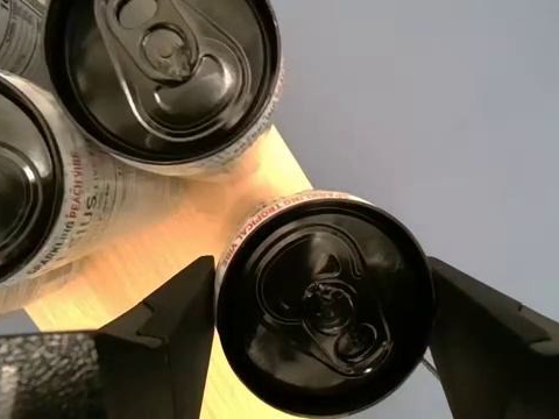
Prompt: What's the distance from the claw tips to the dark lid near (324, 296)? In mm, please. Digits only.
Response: 13

